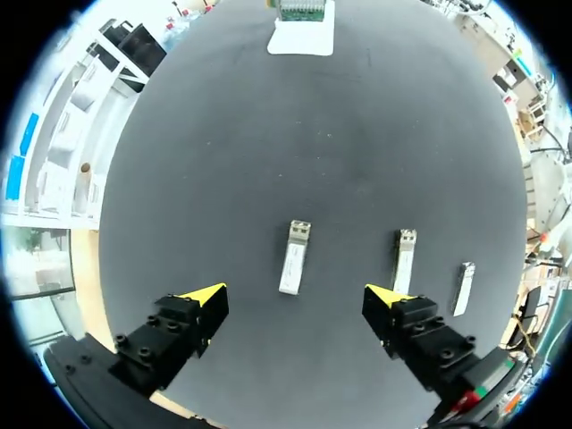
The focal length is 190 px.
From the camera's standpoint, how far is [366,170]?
0.14m

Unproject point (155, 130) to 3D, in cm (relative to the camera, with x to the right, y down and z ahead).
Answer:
(-17.2, -10.8, 16.7)

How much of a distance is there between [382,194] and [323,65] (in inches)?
6.16

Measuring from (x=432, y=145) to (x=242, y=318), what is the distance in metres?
0.24

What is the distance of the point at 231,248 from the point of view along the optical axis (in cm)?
14.7

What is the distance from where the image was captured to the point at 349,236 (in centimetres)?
14.1

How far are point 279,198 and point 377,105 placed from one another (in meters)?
0.14

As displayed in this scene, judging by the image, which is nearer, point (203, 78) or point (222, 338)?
point (222, 338)

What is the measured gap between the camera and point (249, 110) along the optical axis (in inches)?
6.20

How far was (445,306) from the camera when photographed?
0.13m

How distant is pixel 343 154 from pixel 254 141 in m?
0.08

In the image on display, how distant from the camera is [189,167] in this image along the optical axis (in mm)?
157

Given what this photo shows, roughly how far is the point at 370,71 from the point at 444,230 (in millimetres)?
187

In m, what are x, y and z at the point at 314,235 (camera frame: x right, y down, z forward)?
(0.015, 0.013, 0.143)

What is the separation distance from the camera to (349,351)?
0.13 meters

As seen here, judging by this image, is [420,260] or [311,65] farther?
[311,65]

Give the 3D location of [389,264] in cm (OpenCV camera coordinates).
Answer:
(7.7, 3.8, 13.6)

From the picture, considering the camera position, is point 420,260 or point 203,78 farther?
point 203,78

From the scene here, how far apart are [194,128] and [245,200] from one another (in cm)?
10.4

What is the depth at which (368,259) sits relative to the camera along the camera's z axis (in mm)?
138

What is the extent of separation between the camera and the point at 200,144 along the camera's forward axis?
15.8cm
